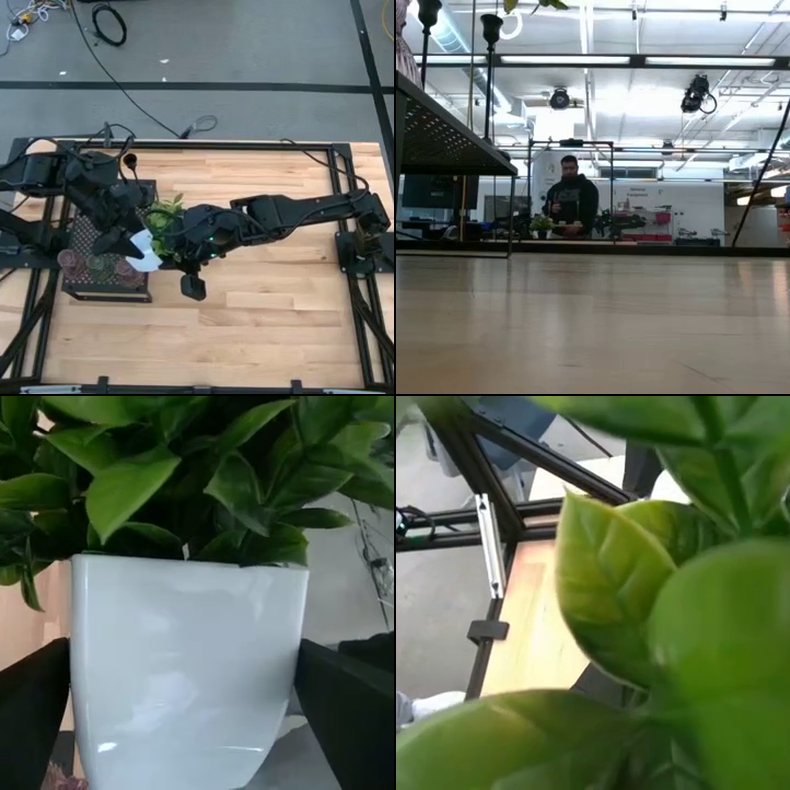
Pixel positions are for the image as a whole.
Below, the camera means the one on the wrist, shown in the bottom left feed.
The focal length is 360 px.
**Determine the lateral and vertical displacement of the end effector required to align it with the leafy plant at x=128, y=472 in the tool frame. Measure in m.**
0.016m left and 0.054m up

